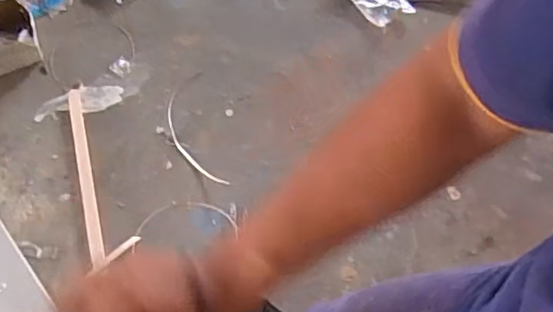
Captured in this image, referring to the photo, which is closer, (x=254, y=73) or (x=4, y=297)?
(x=4, y=297)

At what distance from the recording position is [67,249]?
1282 millimetres

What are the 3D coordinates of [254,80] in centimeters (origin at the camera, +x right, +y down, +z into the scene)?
(-5.9, -19.0, 152.9)

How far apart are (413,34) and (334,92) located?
0.28m

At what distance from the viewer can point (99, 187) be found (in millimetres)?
1361

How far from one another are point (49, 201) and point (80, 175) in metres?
0.09

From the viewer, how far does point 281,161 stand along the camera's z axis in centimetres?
149.1

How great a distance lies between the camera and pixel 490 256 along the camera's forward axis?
138.6 centimetres

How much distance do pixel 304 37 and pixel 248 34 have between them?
146 millimetres

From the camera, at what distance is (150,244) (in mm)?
1312

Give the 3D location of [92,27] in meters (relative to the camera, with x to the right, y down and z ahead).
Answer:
(-0.486, -0.340, 1.544)

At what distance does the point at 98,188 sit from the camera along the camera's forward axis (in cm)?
135.8

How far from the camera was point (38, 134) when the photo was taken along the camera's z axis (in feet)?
4.60

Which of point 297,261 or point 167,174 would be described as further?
point 167,174

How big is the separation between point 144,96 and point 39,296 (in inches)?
41.88

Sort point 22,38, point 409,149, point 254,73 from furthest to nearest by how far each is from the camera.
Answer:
1. point 254,73
2. point 22,38
3. point 409,149

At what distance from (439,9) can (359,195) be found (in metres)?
1.36

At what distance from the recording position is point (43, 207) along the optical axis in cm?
132.7

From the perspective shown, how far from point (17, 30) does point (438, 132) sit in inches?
49.01

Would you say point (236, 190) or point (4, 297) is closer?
point (4, 297)

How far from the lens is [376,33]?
5.317 ft

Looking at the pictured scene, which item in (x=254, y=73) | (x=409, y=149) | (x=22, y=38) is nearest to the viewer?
(x=409, y=149)

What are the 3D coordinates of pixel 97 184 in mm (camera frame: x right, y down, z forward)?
(-411, 67, 1363)
